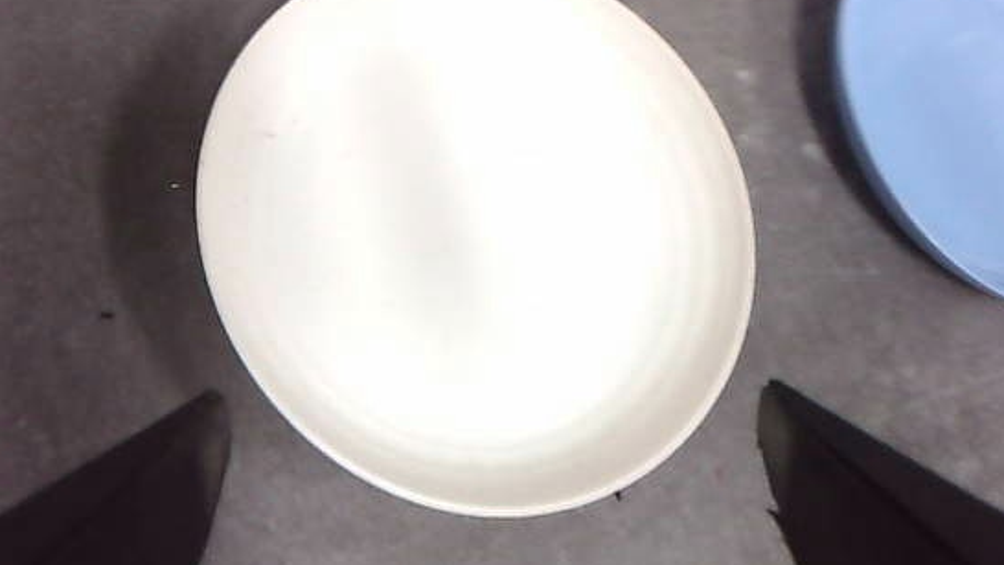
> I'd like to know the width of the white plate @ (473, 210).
The width across the white plate @ (473, 210) works out to 20.2 cm.
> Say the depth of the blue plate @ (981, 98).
From the lens, the blue plate @ (981, 98) is about 41.3 cm away.
